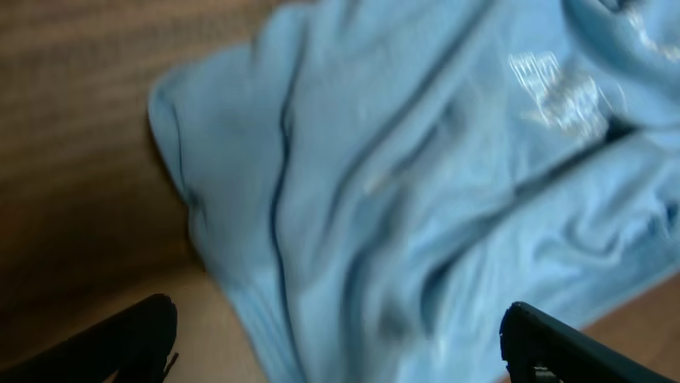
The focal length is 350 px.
Would you need to slide right to line up with the cloth near (421, 148)? Yes or no?
yes
Distance the end effector must still advance to draw level with the cloth near (421, 148), in mm? No need to be exact. Number only.
83
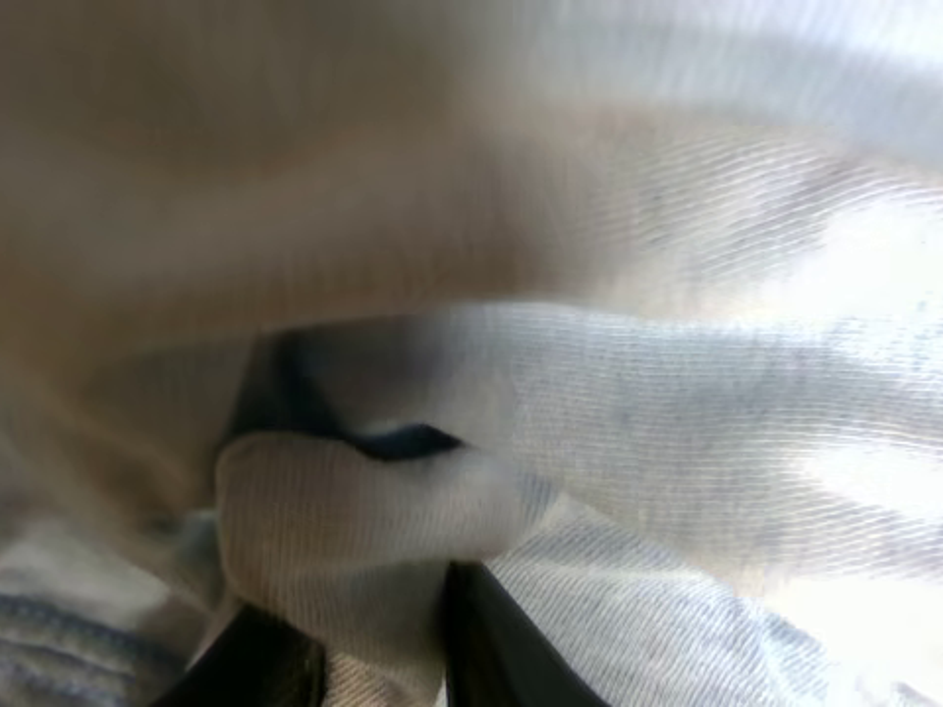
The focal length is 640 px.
Would you need to slide right to line up with the cloth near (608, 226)? Yes or no?
yes
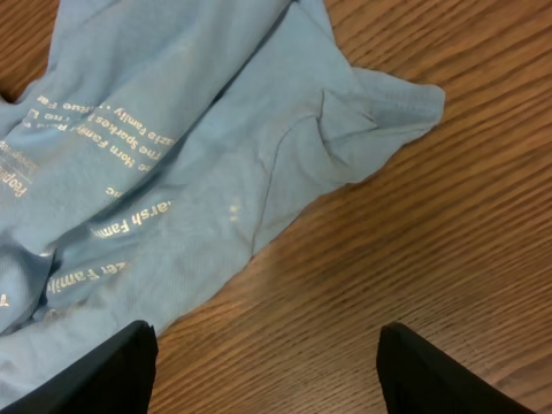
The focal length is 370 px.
Would you need to slide right to line up with the cloth near (101, 193)? Yes or no?
no
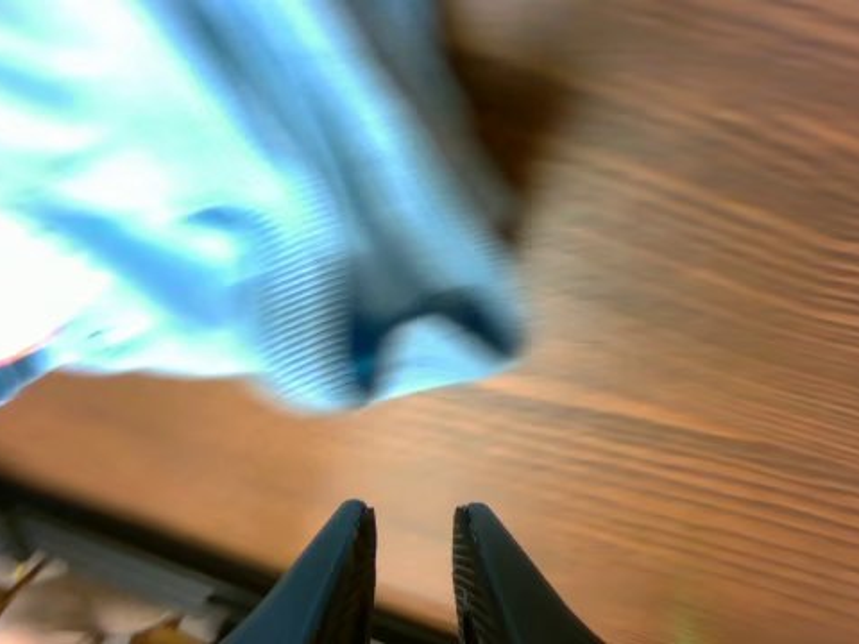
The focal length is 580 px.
Would you need to slide right to line up with the cloth near (172, 188)? Yes or no?
no
